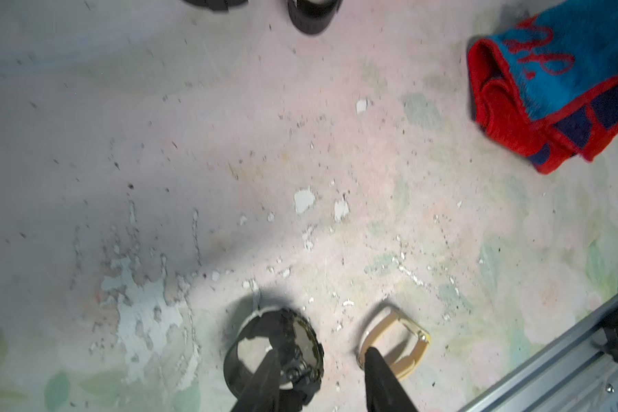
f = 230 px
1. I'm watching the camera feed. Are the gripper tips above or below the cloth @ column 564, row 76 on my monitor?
Below
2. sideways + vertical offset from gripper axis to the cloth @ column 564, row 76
Right 0.229 meters, up 0.104 meters
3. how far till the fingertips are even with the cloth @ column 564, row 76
0.190 meters
